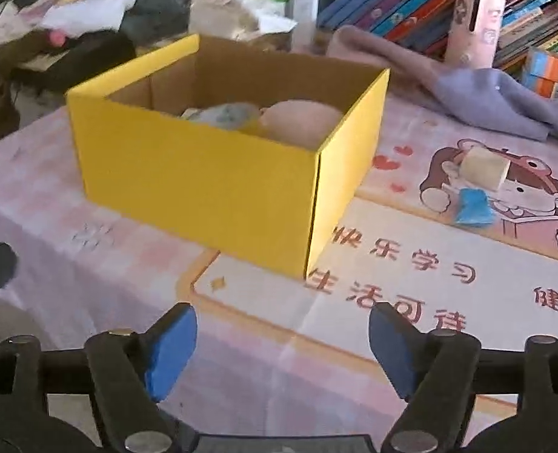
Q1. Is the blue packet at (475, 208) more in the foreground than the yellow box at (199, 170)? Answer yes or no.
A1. no

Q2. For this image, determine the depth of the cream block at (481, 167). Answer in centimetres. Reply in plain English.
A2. It's roughly 48.8cm from the lens.

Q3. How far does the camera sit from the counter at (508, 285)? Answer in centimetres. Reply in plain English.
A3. 36.7cm, roughly.

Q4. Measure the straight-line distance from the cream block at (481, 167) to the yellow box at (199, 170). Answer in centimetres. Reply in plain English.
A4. About 33.3cm, straight-line.

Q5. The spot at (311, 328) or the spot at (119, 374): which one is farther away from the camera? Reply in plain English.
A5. The spot at (311, 328) is further.

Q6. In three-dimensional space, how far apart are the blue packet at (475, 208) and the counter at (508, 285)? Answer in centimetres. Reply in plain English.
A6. They're about 9.3cm apart.

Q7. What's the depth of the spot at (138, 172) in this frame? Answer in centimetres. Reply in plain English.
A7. Maybe 36.9cm.

